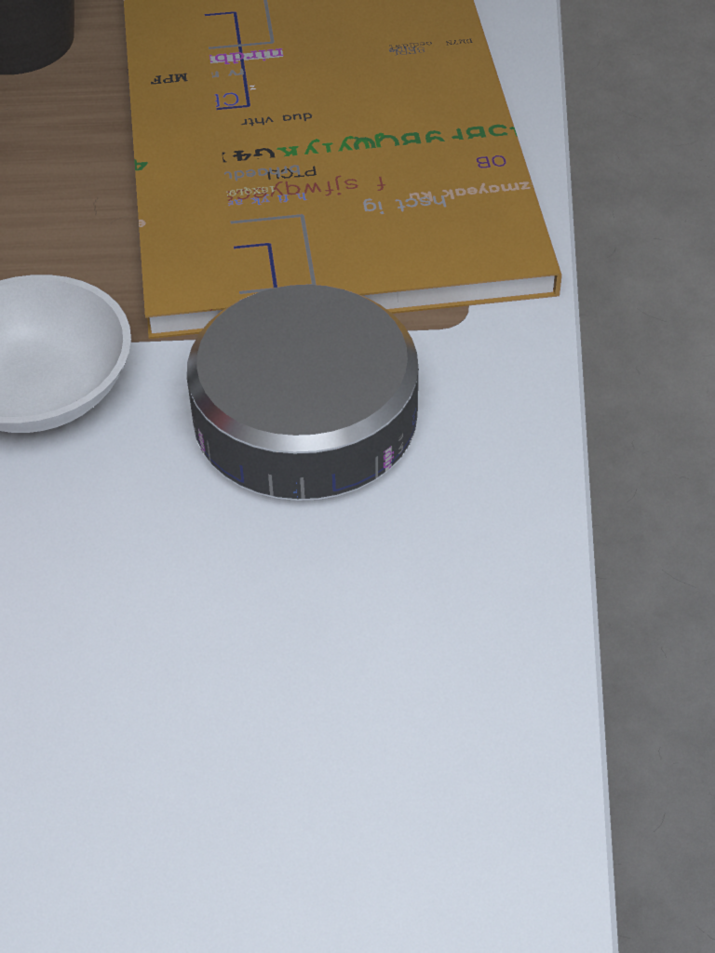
> Does point (x=328, y=248) appear closer to the camera than point (x=703, y=644) in this picture? True or false?
true
> How much distance lies between point (x=263, y=261) and the can located at (x=303, y=392), point to point in mm?
About 98 millimetres apart.
> From the camera, how far is point (x=263, y=261) in mm?
Roughly 641 millimetres.
> What depth would a depth sensor at the camera report for point (x=450, y=645) in mm?
It's roughly 535 millimetres from the lens.
> Does the gap between the lens and the can located at (x=303, y=392) exceed 1000 millimetres? True or false?
false
